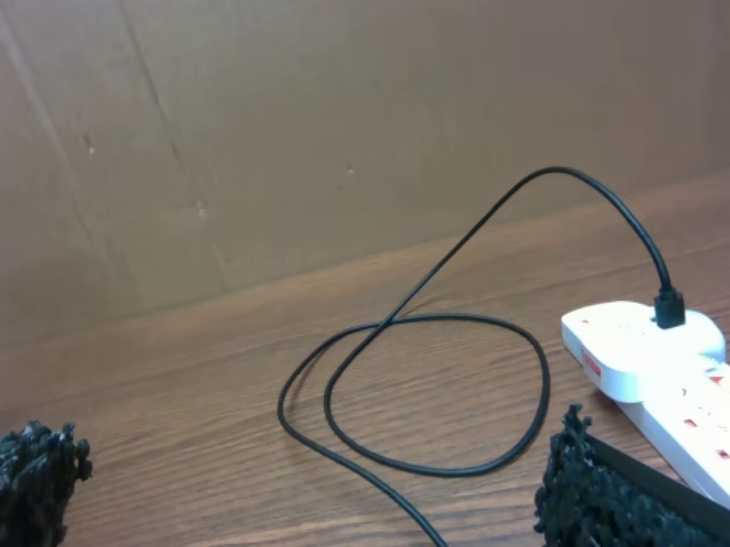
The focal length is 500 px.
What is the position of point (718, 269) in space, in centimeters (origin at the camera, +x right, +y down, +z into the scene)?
(29.5, -0.3, 44.4)

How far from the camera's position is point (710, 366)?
1.029ft

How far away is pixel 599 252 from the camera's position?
50.9cm

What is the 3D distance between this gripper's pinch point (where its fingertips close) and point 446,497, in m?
0.23

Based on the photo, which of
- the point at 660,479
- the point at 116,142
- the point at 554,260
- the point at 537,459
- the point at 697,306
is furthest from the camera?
the point at 116,142

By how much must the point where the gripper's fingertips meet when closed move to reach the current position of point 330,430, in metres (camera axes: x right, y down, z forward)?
(-0.016, 0.083, 0.274)

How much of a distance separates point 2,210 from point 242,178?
312 millimetres

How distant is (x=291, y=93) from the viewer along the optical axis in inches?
21.82

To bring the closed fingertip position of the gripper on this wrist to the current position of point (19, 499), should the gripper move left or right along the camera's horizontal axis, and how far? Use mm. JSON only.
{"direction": "left", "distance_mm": 45}

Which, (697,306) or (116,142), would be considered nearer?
(697,306)

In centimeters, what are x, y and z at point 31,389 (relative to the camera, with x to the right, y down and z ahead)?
(-38.4, 13.4, 52.9)

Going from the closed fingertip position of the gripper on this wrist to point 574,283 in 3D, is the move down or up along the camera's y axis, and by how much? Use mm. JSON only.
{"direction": "up", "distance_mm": 26}

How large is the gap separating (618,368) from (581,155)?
38.1 cm

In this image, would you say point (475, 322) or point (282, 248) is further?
point (282, 248)

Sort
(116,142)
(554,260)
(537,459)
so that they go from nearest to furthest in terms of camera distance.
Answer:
(537,459) → (554,260) → (116,142)

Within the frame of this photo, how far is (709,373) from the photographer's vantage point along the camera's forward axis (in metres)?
0.31

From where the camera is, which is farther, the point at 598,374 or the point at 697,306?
the point at 697,306

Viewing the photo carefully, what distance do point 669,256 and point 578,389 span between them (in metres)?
0.20

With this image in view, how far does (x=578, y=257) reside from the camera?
51.0cm

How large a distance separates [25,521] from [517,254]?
1.710 feet

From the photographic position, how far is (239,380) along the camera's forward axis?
17.85 inches

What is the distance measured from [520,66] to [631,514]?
57.1 centimetres

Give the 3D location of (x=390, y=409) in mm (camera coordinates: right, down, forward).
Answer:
(18, 102, 375)

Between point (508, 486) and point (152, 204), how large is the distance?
0.50 metres

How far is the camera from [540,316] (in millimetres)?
438

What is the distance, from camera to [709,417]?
28.2 centimetres

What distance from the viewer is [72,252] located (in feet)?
1.99
